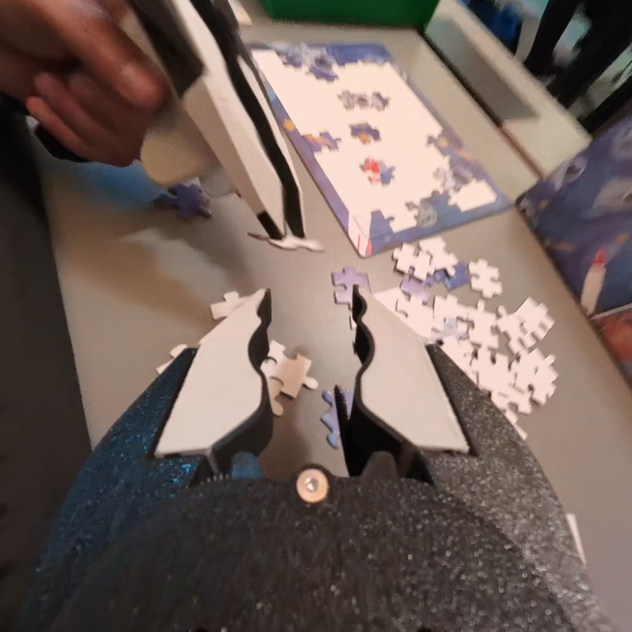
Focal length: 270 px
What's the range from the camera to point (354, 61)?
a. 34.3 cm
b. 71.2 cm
a
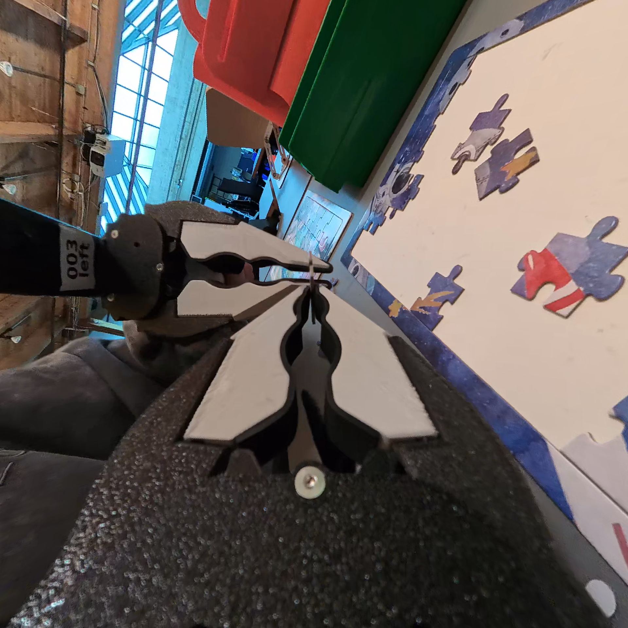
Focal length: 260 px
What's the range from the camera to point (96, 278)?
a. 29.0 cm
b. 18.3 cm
b
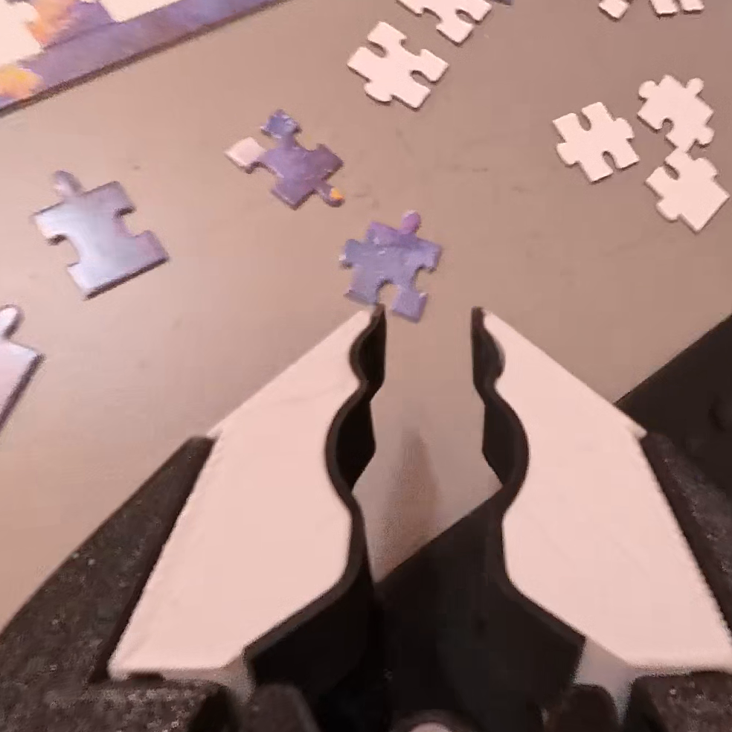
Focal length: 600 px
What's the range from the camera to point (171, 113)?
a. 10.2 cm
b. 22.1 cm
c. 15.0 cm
b
